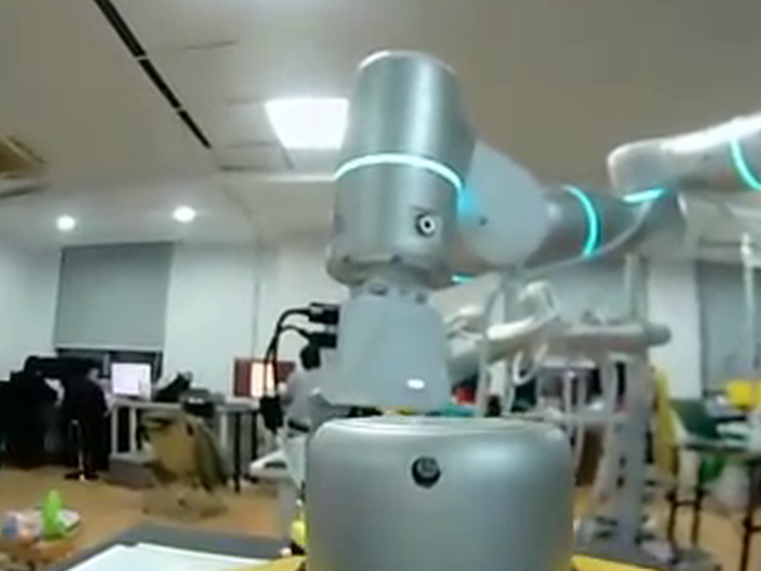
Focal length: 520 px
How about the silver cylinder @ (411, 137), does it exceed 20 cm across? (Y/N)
N
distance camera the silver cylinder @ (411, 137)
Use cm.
36.3 cm
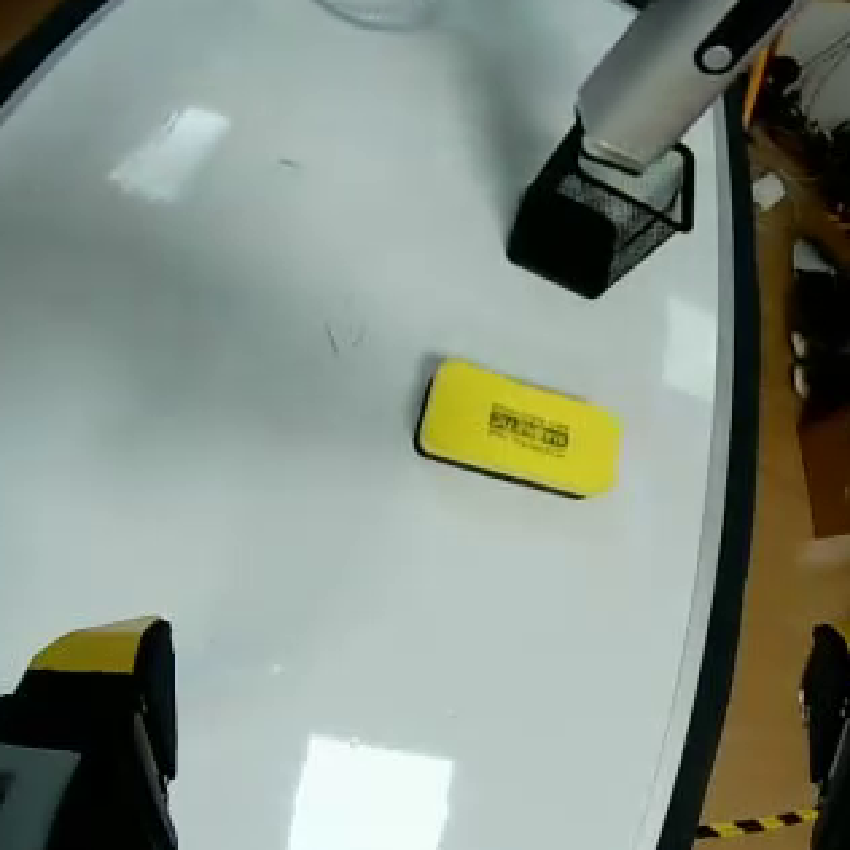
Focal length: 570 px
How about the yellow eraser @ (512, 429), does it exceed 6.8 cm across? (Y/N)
N
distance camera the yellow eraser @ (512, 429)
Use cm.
29.8 cm
